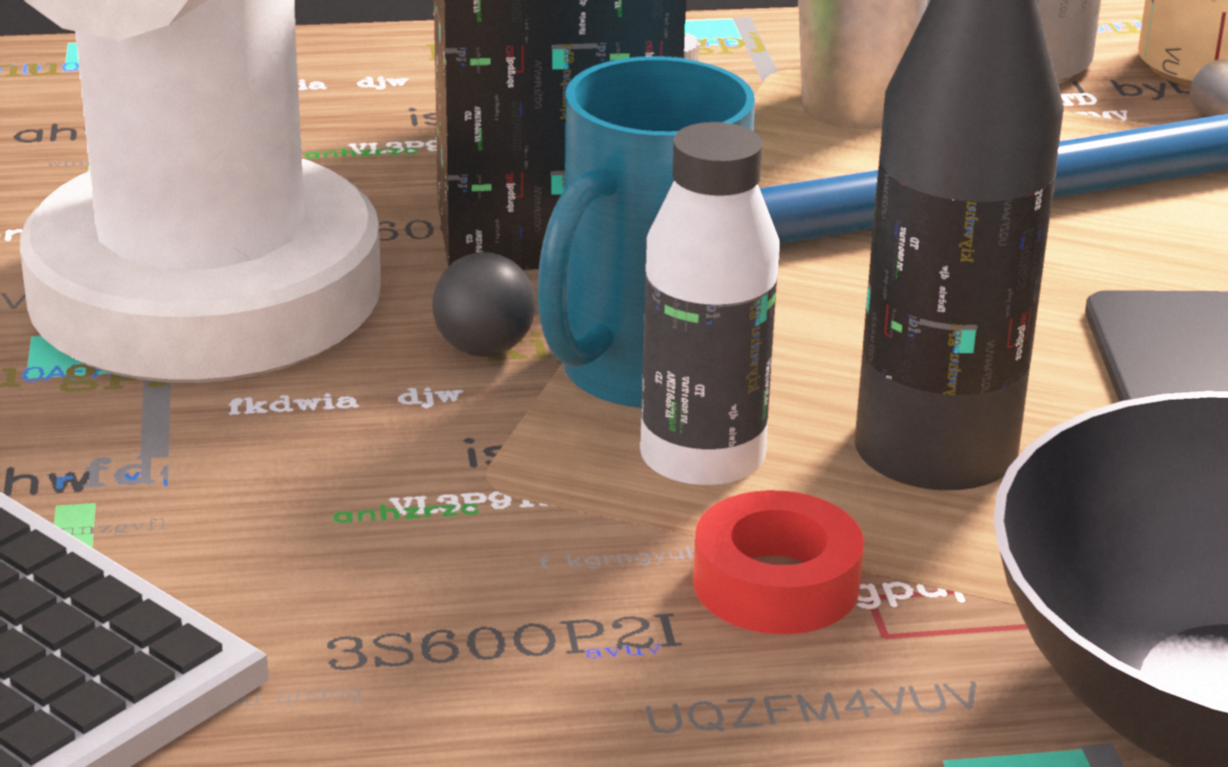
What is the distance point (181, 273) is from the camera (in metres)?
0.898

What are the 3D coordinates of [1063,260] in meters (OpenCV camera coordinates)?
(0.188, -0.052, 0.996)

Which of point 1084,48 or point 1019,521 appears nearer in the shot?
point 1019,521

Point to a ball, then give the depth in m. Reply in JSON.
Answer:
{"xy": [484, 304], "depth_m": 0.893}

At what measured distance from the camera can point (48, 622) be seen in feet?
2.432

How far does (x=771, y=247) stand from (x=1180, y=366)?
0.193 meters

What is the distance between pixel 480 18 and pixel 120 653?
30.9 centimetres

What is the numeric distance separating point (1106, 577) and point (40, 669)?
339 millimetres

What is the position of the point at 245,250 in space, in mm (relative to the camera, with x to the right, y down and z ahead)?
(-140, -51, 905)

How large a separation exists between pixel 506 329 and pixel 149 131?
151 mm

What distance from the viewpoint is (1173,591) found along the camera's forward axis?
2.565 ft

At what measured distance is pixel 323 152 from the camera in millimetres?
1069

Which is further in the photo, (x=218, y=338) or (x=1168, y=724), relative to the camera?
(x=218, y=338)

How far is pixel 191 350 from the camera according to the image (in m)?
0.886

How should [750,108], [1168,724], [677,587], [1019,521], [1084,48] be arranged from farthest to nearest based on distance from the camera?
[1084,48] → [750,108] → [677,587] → [1019,521] → [1168,724]

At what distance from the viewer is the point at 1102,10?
1232mm

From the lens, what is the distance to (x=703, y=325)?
2.663ft

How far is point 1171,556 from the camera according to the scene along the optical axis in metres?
0.786
